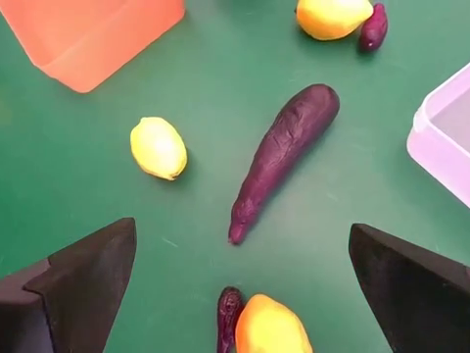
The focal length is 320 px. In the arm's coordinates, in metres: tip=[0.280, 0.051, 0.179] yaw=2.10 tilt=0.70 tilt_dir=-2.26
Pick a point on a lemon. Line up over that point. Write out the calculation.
Lemon: at (329, 19)
Going straight down, the gripper lands at: (288, 258)
Offset right in the picture ~ 0.055 m
Offset up in the picture ~ 0.220 m
Picture right, in the arm's axes = (cos(yaw), sin(yaw)) = (cos(2.10), sin(2.10)) = (-0.505, 0.863)
Picture up, in the arm's axes = (-sin(yaw), cos(yaw)) = (-0.863, -0.505)
Move = offset right * picture right + offset up * picture up = 0.055 * (-0.505, 0.863) + 0.220 * (-0.863, -0.505) = (-0.218, -0.064) m
New position = tip + move = (0.280, 0.051) + (-0.218, -0.064) = (0.062, -0.013) m
Length of the move = sqrt((-0.218)**2 + (-0.064)**2) = 0.227 m
Lined up before moving (within 0.02 m)? 0.227 >= 0.02, so no
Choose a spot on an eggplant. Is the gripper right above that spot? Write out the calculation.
Eggplant: at (307, 114)
Going straight down, the gripper lands at: (288, 258)
Offset right in the picture ~ 0.027 m
Offset up in the picture ~ 0.120 m
Picture right, in the arm's axes = (cos(yaw), sin(yaw)) = (cos(2.10), sin(2.10)) = (-0.505, 0.863)
Picture up, in the arm's axes = (-sin(yaw), cos(yaw)) = (-0.863, -0.505)
Move = offset right * picture right + offset up * picture up = 0.027 * (-0.505, 0.863) + 0.120 * (-0.863, -0.505) = (-0.117, -0.037) m
New position = tip + move = (0.280, 0.051) + (-0.117, -0.037) = (0.163, 0.014) m
Length of the move = sqrt((-0.117)**2 + (-0.037)**2) = 0.123 m
Lined up (within 0.02 m)? 0.123 >= 0.02, so no
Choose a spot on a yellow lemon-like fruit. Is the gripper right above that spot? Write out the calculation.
Yellow lemon-like fruit: at (158, 146)
Going straight down, the gripper lands at: (288, 258)
Offset right in the picture ~ -0.109 m
Offset up in the picture ~ 0.099 m
Picture right, in the arm's axes = (cos(yaw), sin(yaw)) = (cos(2.10), sin(2.10)) = (-0.505, 0.863)
Picture up, in the arm's axes = (-sin(yaw), cos(yaw)) = (-0.863, -0.505)
Move = offset right * picture right + offset up * picture up = -0.109 * (-0.505, 0.863) + 0.099 * (-0.863, -0.505) = (-0.030, -0.144) m
New position = tip + move = (0.280, 0.051) + (-0.030, -0.144) = (0.250, -0.093) m
Length of the move = sqrt((-0.030)**2 + (-0.144)**2) = 0.147 m
Lined up (within 0.02 m)? 0.147 >= 0.02, so no
